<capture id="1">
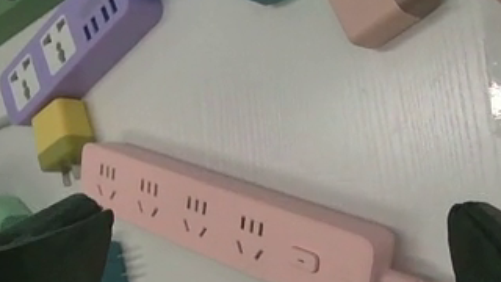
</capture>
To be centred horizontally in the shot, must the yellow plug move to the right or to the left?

right

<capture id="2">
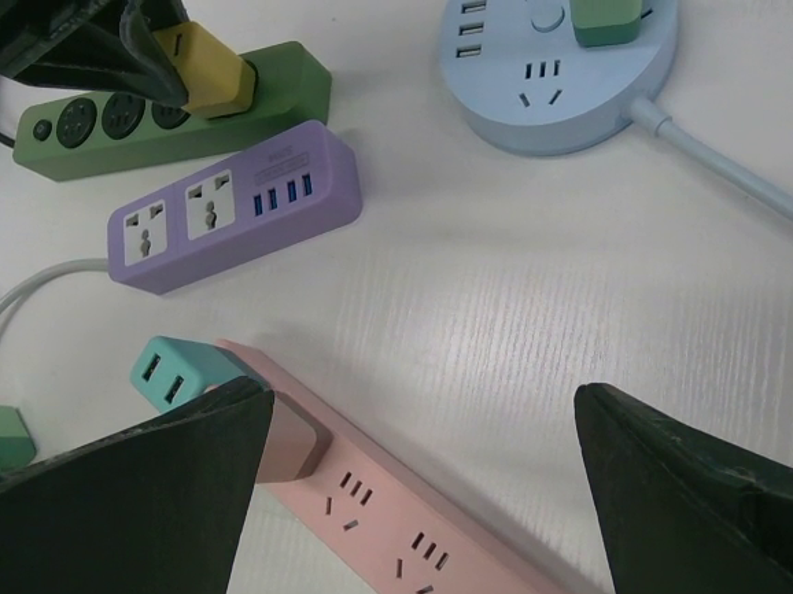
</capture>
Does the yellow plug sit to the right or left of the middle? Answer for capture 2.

left

